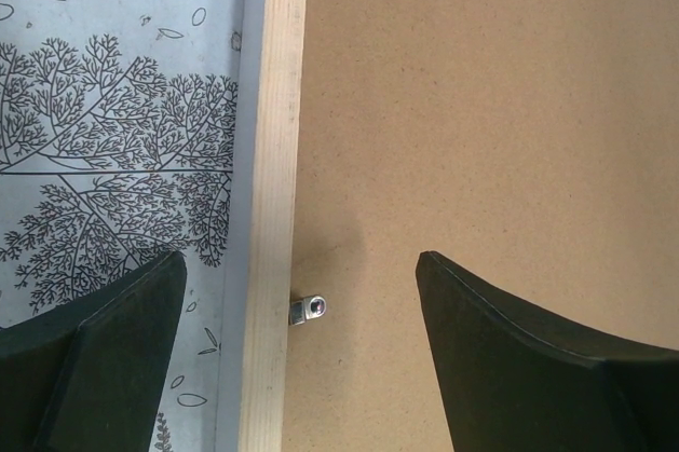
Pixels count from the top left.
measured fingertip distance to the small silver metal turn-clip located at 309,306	31 millimetres
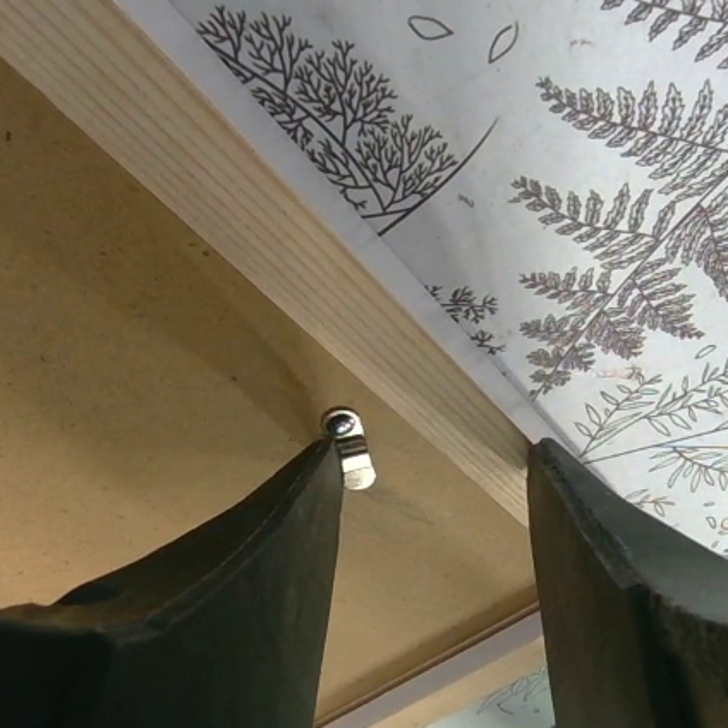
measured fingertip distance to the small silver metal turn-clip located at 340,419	20 millimetres
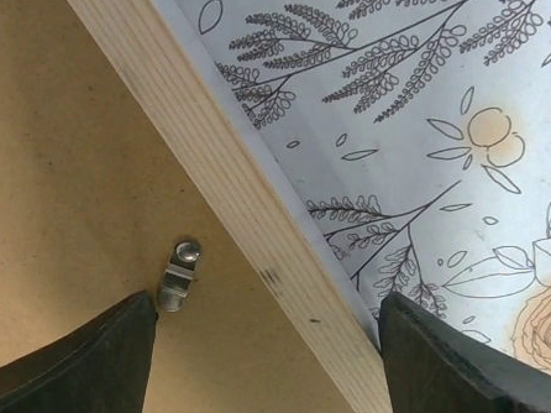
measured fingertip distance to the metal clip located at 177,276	26 millimetres
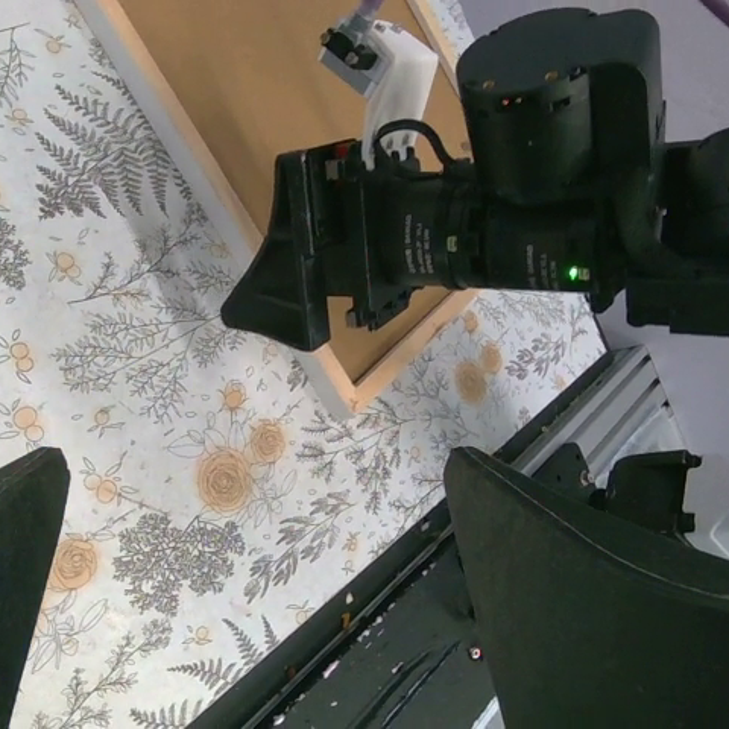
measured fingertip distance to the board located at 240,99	393 millimetres
